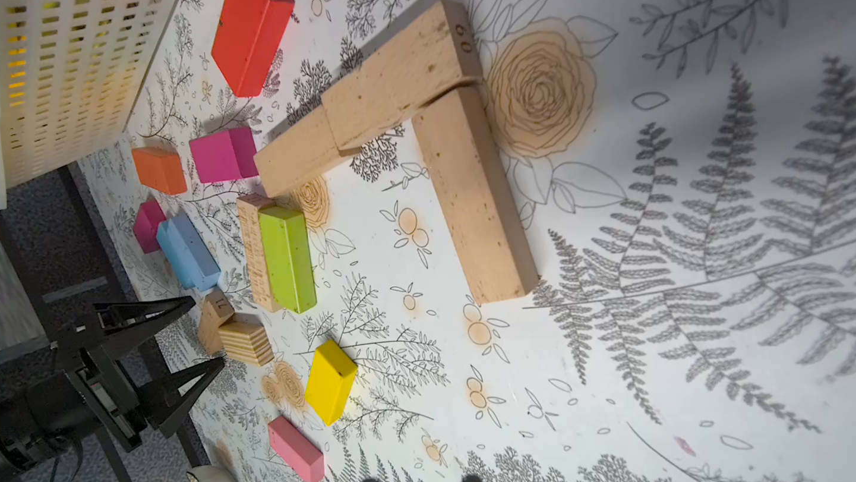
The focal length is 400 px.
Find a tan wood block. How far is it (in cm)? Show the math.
Position in the image: (451, 126)
Edge pixels: (442, 208), (508, 186)
Span in the image = sqrt((508 - 442)^2 + (208 - 186)^2) = 70 px
Physical span ≈ 2.7 cm
Depth = focal length * physical span / span in the image = 400 * 2.7 / 70 = 15.4 cm
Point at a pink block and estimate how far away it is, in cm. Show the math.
Position in the image: (293, 446)
Edge pixels: (270, 422), (323, 477)
Span in the image = sqrt((323 - 270)^2 + (477 - 422)^2) = 76 px
Physical span ≈ 6.6 cm
Depth = focal length * physical span / span in the image = 400 * 6.6 / 76 = 34.7 cm
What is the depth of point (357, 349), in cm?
26.0
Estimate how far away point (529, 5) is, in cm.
13.3
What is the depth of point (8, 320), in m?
0.510
